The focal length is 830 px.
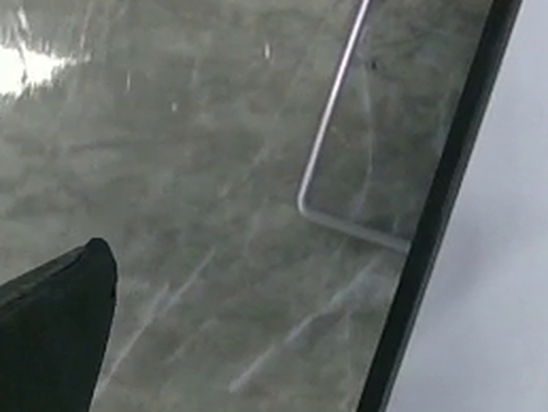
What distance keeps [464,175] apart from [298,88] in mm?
153

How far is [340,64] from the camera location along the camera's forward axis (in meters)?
0.33

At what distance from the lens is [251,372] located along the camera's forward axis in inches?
13.43

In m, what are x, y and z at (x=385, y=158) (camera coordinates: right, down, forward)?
(0.047, -0.020, 0.343)

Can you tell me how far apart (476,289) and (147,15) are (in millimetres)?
170

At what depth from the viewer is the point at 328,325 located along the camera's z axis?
0.35 metres

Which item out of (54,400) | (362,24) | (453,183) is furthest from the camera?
(362,24)

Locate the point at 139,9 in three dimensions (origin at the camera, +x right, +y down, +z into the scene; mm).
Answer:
(-49, -73, 314)

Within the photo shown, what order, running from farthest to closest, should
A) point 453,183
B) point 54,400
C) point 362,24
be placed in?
point 362,24, point 453,183, point 54,400

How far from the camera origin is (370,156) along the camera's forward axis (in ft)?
1.12

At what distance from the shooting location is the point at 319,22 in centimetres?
32.9

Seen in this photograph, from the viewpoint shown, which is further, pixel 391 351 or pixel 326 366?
pixel 326 366

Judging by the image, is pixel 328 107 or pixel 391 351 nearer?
pixel 391 351

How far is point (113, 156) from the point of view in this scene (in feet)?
1.05

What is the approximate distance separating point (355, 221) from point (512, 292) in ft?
0.38

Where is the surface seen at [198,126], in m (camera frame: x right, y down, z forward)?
(-0.028, -0.031, 0.324)

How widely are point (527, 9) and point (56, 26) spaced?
0.18 metres

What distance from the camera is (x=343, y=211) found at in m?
0.34

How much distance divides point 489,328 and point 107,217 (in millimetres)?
157

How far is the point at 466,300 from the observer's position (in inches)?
8.20

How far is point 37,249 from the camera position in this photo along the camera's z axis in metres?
0.32

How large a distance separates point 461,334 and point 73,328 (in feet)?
0.36
